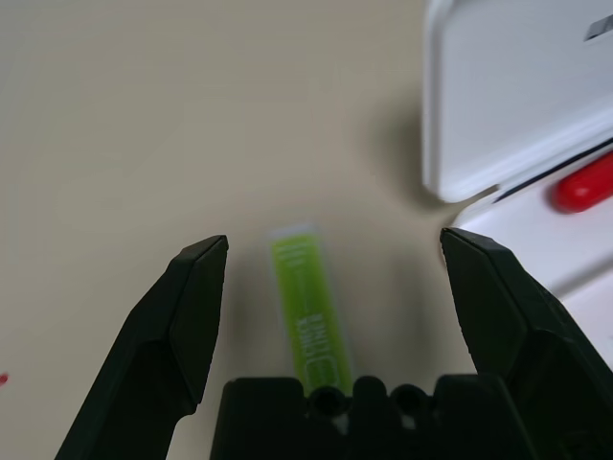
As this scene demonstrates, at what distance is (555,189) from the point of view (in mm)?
165

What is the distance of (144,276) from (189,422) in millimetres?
64

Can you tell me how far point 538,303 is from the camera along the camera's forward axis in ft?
0.258

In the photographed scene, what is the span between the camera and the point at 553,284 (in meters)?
0.153

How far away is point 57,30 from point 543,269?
0.987ft

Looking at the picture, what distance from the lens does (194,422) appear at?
0.142 metres

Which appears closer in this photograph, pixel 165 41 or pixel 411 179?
pixel 411 179

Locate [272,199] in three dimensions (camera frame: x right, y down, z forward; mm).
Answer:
(-17, -16, 177)

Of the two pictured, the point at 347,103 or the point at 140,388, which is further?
the point at 347,103

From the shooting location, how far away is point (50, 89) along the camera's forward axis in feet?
0.699

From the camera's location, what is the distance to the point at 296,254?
16.3 centimetres

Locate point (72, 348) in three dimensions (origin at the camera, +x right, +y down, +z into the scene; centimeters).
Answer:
(-9.8, 4.8, 15.5)

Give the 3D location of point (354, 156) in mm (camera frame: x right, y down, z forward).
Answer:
(23, -37, 184)

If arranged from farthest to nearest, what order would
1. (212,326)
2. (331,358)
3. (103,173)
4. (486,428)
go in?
1. (103,173)
2. (331,358)
3. (212,326)
4. (486,428)

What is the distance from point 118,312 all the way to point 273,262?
0.228 ft

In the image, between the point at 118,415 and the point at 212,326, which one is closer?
the point at 118,415

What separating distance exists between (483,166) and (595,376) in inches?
4.10

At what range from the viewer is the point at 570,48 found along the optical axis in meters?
0.130

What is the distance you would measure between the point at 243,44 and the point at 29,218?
0.147 metres

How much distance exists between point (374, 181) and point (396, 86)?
59mm

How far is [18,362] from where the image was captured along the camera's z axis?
0.502ft

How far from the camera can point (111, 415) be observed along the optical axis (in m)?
0.063

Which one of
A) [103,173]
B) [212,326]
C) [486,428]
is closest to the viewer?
[486,428]
